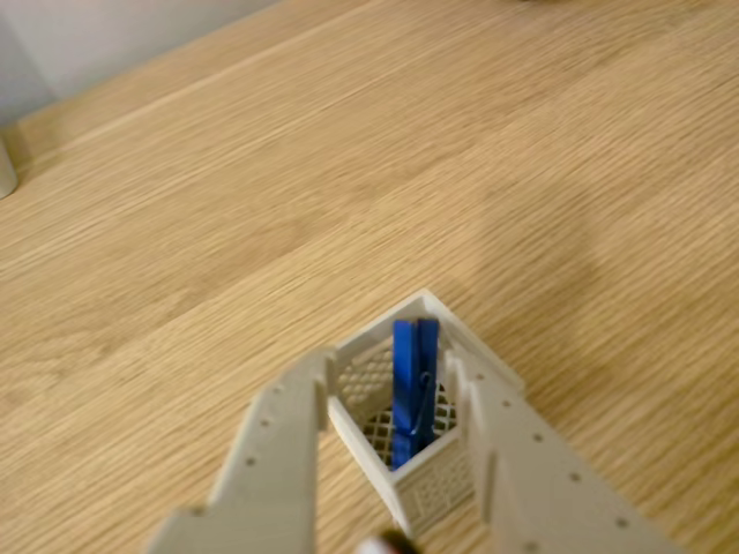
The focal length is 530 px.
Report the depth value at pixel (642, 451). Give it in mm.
About 152mm.
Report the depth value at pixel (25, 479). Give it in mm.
About 174mm.
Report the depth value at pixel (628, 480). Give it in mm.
About 147mm.
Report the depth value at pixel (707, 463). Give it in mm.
About 142mm.
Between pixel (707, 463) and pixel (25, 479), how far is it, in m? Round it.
Around 0.27m.
